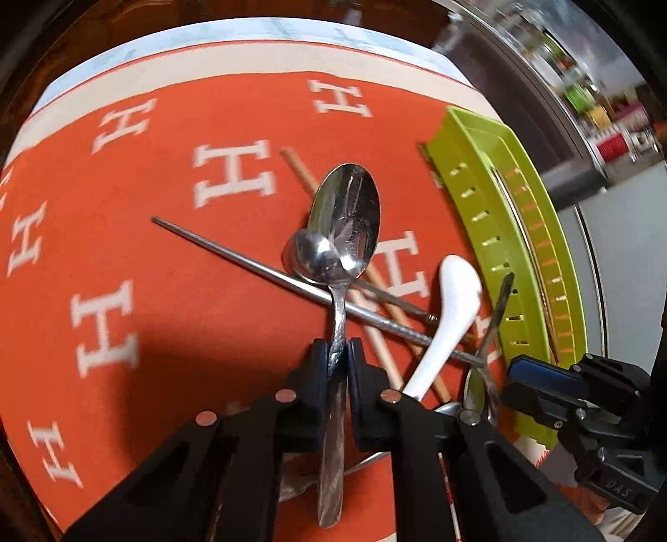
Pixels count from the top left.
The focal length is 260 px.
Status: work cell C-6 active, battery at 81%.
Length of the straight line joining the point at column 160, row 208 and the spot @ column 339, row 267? roughly 4.1 in
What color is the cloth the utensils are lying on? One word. Orange
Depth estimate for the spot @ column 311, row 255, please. roughly 4.8 in
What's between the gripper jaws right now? Metal spoon handles
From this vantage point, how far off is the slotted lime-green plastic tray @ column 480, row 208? roughly 6.0 in
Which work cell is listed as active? Work cell C-6
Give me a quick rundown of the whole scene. A black gripper is over a table covered with an orange cloth with white H letters. Metal spoons, chopsticks and a white spoon lie in a loose pile, with a slotted green tray on the right. Jars and other containers are visible in the background at the top right.
